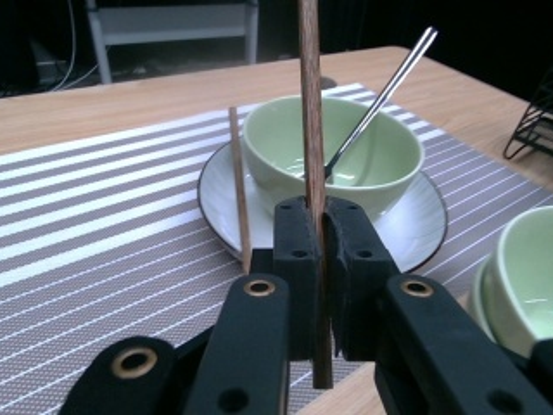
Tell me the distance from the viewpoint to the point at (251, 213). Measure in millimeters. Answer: Depth: 283 mm.
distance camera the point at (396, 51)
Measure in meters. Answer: It's about 0.654 m away.
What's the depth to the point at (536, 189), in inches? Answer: It's about 14.1 in away.
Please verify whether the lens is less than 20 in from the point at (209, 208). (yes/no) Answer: yes
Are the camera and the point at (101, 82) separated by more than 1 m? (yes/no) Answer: yes
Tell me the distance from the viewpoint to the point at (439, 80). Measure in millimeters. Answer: It's roughly 559 mm from the lens.
